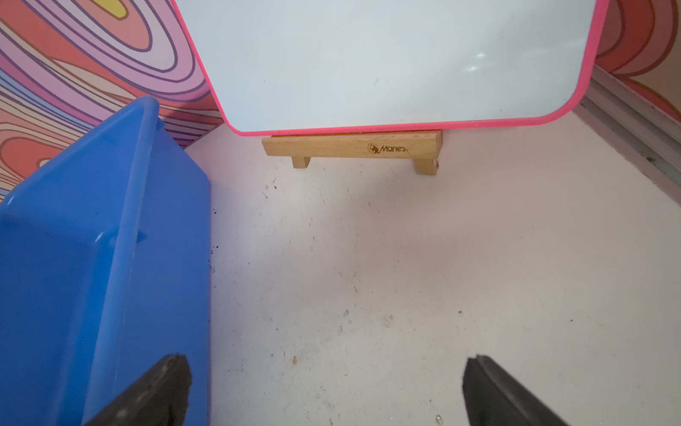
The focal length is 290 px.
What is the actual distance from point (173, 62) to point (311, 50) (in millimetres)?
312

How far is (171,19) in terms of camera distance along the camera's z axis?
0.402 m

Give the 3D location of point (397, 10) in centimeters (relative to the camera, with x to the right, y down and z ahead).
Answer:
(4.2, -13.9, 21.2)

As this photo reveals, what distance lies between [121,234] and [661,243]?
0.411m

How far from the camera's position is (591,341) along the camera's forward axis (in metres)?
0.199

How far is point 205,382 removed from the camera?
28.6cm

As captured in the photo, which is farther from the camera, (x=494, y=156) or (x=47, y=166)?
(x=47, y=166)

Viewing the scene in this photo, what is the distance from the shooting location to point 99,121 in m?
0.477

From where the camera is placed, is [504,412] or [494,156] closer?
[504,412]

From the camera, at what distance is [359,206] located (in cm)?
31.3

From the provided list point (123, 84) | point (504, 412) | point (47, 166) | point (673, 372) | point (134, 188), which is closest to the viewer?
point (504, 412)

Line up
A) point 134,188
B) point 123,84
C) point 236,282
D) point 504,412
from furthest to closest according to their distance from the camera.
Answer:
1. point 123,84
2. point 236,282
3. point 134,188
4. point 504,412

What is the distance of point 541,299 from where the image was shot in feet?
0.717

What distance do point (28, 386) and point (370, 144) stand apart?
0.507 meters

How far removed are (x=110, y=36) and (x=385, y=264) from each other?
0.482 m

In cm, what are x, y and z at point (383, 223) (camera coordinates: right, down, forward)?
(4.3, 0.9, 29.4)

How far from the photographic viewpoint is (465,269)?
0.247 metres

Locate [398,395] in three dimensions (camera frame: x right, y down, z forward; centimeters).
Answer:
(4.5, 13.3, 22.8)

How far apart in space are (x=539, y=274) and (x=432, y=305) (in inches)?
3.29

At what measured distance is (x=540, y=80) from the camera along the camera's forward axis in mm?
201

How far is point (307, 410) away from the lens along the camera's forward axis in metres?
0.248

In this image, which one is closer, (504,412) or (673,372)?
(504,412)

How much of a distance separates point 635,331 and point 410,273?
14.8cm
